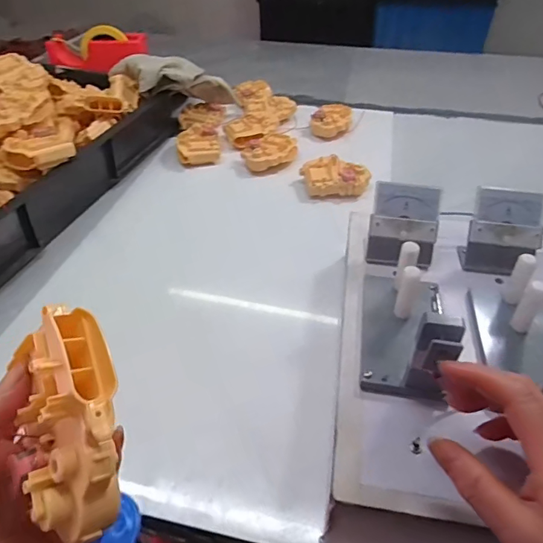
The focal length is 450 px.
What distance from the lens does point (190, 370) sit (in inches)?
20.17

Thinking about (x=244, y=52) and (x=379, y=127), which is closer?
(x=379, y=127)

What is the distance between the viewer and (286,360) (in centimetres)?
48.4

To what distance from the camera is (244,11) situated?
2360 millimetres

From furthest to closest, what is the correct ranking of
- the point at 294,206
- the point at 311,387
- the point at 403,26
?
the point at 403,26 → the point at 294,206 → the point at 311,387

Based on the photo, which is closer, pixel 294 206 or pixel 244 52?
pixel 294 206

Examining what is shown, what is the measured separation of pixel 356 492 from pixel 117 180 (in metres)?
0.565

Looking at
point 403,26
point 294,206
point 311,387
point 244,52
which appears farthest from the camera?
point 403,26

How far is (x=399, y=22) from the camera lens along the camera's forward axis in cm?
200.9

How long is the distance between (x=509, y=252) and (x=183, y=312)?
0.365 metres

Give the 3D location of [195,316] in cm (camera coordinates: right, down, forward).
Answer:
(-9.1, 5.3, 55.3)

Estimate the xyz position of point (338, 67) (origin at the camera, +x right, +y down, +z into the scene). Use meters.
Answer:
(0.170, -0.514, 1.102)

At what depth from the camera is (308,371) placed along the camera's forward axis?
1.529 feet

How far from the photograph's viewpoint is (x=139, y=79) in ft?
2.341

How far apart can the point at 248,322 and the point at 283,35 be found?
1.957 metres

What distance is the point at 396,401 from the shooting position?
35.3 centimetres

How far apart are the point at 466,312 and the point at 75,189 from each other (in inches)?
20.33

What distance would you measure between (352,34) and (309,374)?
6.792 ft

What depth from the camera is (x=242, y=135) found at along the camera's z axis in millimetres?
764

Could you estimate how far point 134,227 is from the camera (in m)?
0.635

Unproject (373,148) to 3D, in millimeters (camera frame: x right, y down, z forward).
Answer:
(186, -223, 806)

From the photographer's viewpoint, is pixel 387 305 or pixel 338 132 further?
pixel 338 132

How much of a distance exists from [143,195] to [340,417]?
46.7 cm
